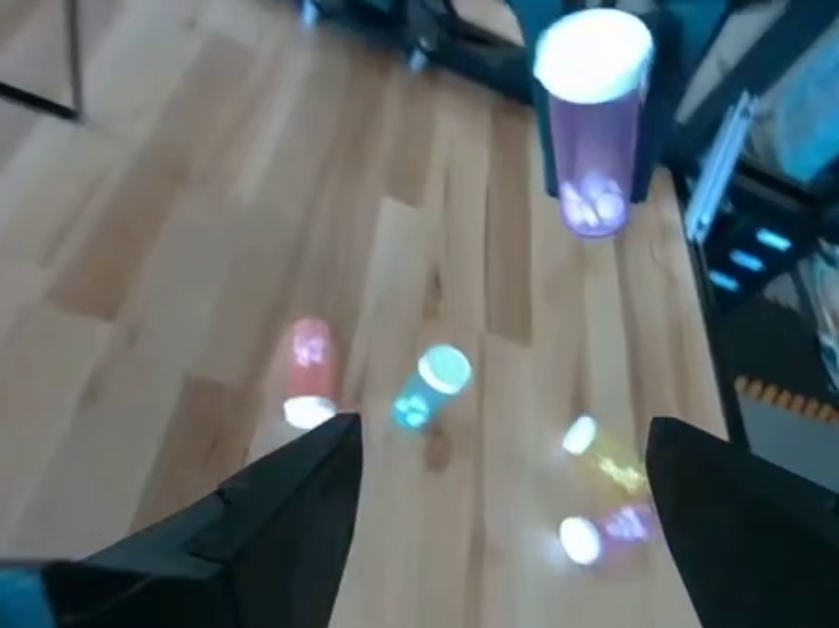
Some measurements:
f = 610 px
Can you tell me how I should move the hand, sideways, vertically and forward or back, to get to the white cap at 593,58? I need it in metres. Approximately 0.023 metres to the right, 0.070 metres up and 0.070 metres forward.
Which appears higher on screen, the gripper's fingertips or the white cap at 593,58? In the 2D image, the white cap at 593,58 appears higher than the gripper's fingertips.
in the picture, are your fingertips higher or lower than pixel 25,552 In the picture, the fingertips appear higher than pixel 25,552.
